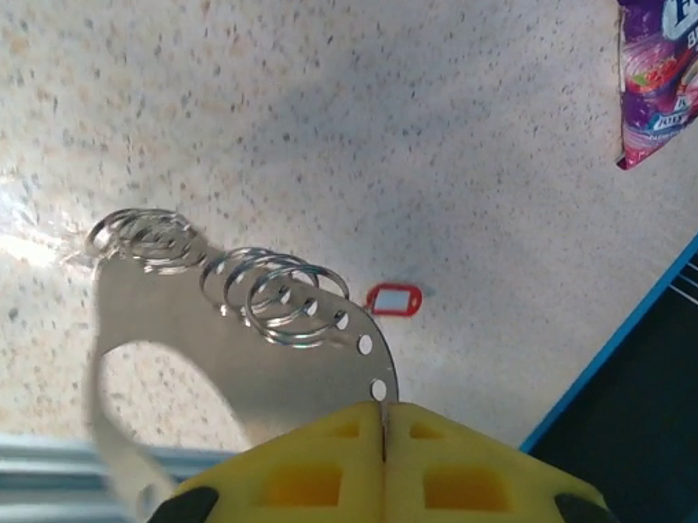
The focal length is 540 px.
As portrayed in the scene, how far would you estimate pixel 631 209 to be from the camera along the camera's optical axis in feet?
1.582

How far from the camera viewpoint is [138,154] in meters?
0.219

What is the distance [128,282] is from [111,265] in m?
0.013

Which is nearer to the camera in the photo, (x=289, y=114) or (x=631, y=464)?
(x=289, y=114)

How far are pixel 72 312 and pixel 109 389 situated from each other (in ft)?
0.177

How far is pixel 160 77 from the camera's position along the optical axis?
8.13 inches

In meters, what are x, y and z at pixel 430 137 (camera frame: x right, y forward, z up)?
(0.047, 0.299, 0.070)

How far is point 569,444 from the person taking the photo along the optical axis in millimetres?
690

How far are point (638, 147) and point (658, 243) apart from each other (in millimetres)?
217

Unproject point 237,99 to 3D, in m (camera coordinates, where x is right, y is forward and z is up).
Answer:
(-0.048, 0.228, 0.069)

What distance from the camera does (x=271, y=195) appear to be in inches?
10.39

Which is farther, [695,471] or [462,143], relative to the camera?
[695,471]

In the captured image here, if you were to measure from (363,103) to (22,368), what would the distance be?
7.77 inches

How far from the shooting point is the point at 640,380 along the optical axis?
66.2 centimetres

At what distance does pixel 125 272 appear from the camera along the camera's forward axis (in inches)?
8.97

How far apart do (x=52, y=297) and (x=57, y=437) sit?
0.086m

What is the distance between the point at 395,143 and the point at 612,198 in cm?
26.2

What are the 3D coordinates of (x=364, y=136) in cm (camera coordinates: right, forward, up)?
(0.8, 27.3, 6.5)

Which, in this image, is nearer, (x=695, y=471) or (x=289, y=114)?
(x=289, y=114)

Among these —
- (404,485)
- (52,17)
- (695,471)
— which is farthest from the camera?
(695,471)

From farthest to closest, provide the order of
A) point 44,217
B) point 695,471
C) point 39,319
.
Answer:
1. point 695,471
2. point 39,319
3. point 44,217

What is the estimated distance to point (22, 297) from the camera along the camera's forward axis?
0.227 metres

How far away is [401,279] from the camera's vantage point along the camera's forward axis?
35.5cm
